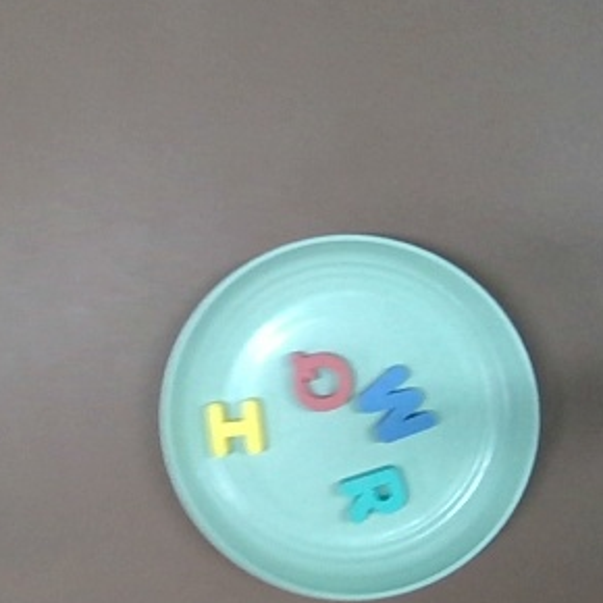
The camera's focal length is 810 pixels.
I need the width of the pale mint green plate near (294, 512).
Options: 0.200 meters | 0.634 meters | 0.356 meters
0.200 meters
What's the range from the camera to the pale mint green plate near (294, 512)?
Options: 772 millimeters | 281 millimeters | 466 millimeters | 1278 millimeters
466 millimeters
